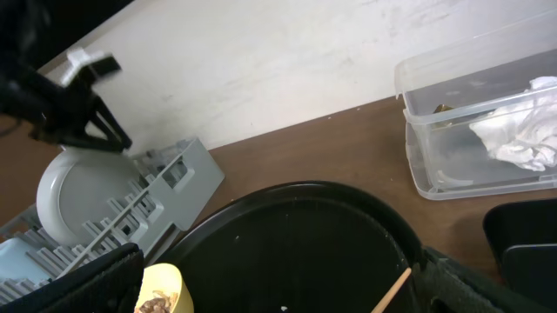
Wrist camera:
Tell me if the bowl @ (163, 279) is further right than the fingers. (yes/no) no
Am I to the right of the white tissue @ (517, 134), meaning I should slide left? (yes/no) no
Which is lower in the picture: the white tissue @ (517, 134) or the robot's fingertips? the robot's fingertips
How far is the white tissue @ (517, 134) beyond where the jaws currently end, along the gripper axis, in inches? 6.9
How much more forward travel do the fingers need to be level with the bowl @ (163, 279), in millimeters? 176
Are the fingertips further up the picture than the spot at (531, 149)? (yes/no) no
